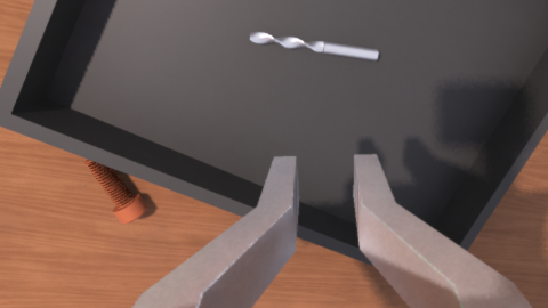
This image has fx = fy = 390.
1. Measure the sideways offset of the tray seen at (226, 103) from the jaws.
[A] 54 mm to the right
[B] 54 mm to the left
B
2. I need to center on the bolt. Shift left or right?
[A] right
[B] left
B
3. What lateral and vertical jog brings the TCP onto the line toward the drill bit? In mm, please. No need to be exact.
3 mm to the left / 5 mm up
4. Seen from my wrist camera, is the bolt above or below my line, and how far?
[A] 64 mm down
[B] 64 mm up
A
